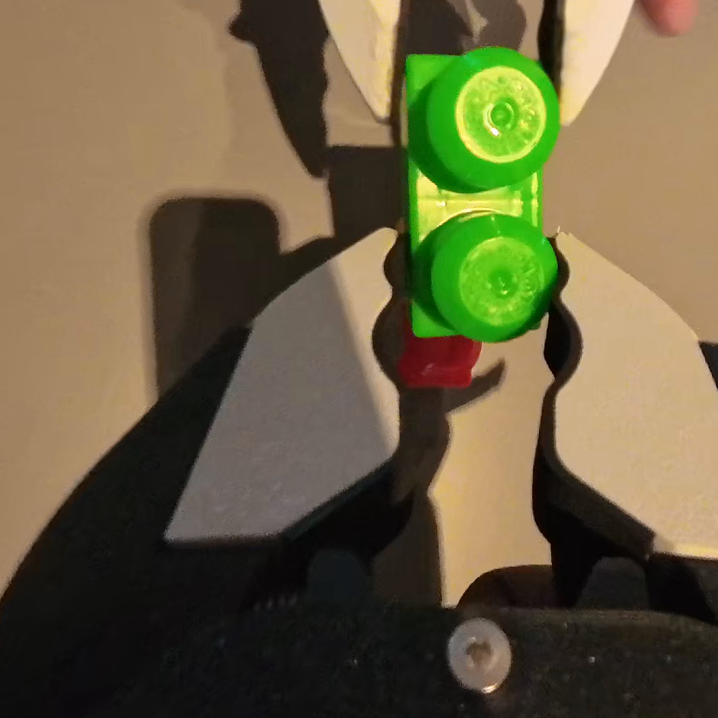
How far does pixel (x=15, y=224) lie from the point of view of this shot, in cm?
around 22.5 centimetres
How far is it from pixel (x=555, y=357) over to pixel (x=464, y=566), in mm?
around 166 millimetres
